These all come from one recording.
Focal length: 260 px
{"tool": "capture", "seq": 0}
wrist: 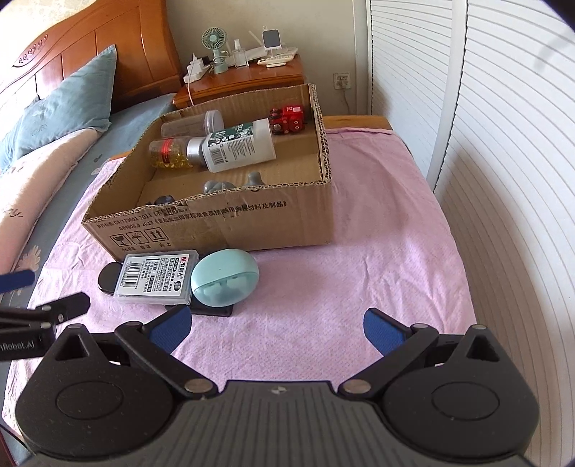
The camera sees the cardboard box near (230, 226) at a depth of 230 mm.
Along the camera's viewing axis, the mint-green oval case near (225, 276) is 215 mm out.
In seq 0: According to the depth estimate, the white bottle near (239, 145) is 293 mm from the camera.
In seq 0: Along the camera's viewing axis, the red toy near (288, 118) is 352 mm out.
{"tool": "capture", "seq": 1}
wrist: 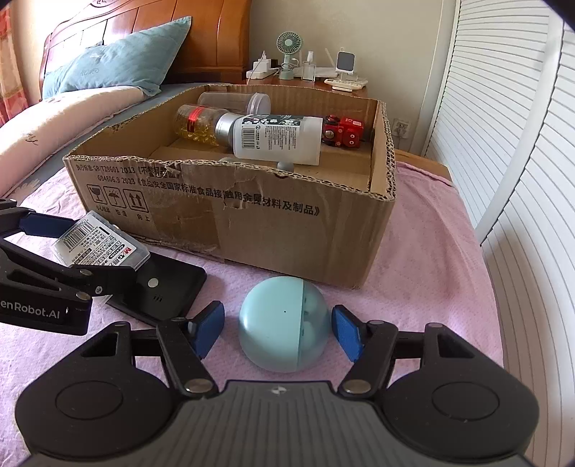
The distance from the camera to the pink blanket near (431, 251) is 206 mm.
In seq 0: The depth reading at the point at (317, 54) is 1012 mm.
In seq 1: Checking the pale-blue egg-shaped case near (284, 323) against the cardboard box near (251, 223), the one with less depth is the pale-blue egg-shaped case.
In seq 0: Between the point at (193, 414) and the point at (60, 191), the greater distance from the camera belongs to the point at (60, 191).
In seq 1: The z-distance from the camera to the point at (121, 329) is 80 mm.
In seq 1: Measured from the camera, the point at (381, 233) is 135 mm away.
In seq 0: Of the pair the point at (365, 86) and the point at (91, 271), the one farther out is the point at (365, 86).
